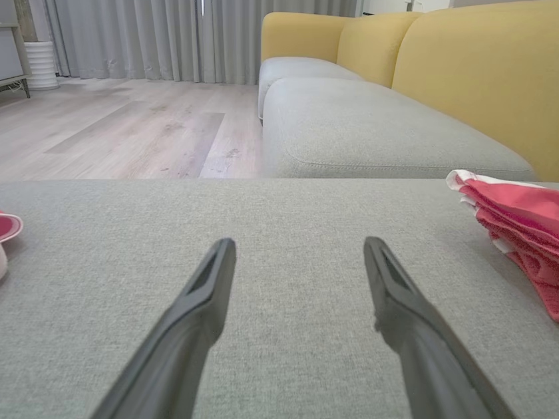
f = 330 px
Q1. Is the point at 16,285 or the point at 406,37 the nearer one?
A1. The point at 16,285

Q2. Okay, the point at 301,42 versus the floor at 104,122: which one's closer to the camera?
A2. The floor at 104,122

Q3. Distance from camera to the backrest at 538,81: does it exceed 0.3 meters?
A3. Yes

Q4. what is distance of the curtains at 172,20 to the camera
A4. 3.252 meters

Q5. Find the distance between the point at 527,104 and the floor at 104,122.
A5. 2.083 meters

Q6. Compared to the point at 359,310, how much farther from the lens is the point at 527,104?
A6. 0.522 meters

